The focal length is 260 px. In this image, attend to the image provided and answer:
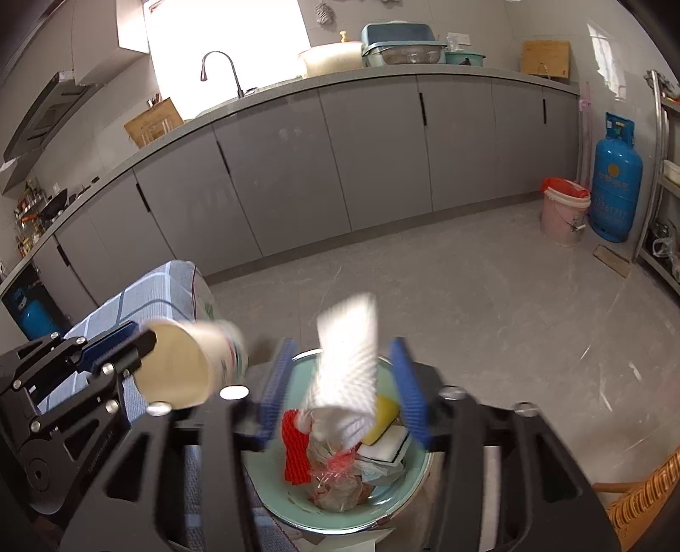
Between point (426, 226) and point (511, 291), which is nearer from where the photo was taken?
point (511, 291)

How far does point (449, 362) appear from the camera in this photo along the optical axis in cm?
67.7

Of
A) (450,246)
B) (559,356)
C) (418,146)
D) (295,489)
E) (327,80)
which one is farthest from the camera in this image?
(450,246)

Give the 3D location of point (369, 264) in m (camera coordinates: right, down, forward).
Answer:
(0.122, -0.061, 1.104)

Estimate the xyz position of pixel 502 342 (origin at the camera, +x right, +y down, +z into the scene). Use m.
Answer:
(0.487, 0.192, 0.669)

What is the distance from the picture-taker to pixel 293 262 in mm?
1240

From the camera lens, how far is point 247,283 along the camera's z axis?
3.925ft

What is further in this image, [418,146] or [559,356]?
[418,146]

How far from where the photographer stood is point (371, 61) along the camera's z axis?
2.857 feet

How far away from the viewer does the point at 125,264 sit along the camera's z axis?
104.6cm

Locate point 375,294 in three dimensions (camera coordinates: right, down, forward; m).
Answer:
(0.129, 0.057, 0.964)

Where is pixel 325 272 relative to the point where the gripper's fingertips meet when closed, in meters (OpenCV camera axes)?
(-0.064, -0.066, 1.002)

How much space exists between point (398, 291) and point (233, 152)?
0.836 metres

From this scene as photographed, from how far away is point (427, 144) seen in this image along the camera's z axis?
3.217 ft

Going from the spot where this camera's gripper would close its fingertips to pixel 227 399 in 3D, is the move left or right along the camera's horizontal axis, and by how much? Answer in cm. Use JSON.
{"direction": "left", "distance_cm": 3.6}

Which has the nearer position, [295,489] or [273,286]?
[295,489]

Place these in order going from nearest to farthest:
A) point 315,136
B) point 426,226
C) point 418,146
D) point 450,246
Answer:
point 315,136 → point 418,146 → point 450,246 → point 426,226

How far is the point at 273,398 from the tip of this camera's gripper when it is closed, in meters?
0.058

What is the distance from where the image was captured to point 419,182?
1084 mm

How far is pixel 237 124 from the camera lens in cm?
81.9

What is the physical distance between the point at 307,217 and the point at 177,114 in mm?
1005

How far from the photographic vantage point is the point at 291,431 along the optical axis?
0.306 meters

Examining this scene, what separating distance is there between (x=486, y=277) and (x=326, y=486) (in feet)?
2.935

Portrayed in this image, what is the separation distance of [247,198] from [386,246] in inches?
25.26

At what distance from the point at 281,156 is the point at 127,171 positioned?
28.28 inches

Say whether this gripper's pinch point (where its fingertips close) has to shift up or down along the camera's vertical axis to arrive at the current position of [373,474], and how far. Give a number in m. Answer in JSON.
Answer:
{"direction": "down", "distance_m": 0.221}

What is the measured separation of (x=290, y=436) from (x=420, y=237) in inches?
41.42
